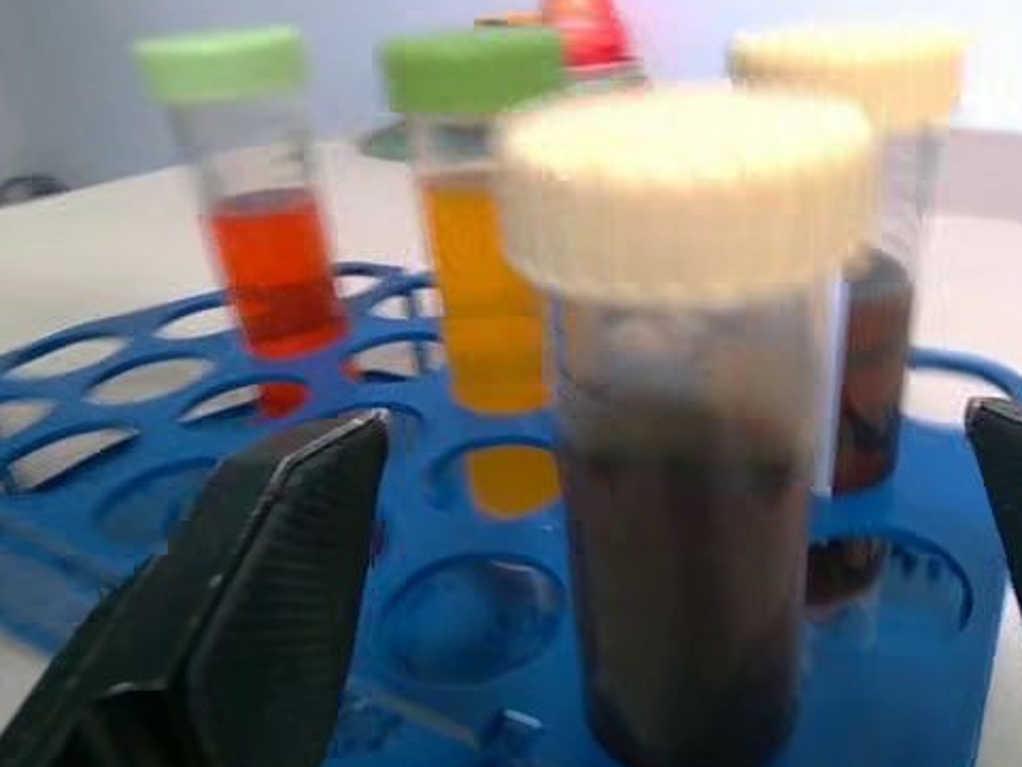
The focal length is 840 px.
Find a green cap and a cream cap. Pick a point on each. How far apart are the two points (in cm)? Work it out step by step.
Green cap: pixel (485, 71), depth ≈ 15.0 cm
Cream cap: pixel (687, 194), depth ≈ 6.6 cm
Gap across the image ≈ 4.9 cm
Depth gap = 15.0 − 6.6 = 8.4 cm
Distance = √(gap across the image² + depth gap²) = √(4.9² + 8.4²) = 9.7 cm
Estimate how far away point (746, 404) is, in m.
0.08
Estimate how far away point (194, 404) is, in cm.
19.3
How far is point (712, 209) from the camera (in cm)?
6.6
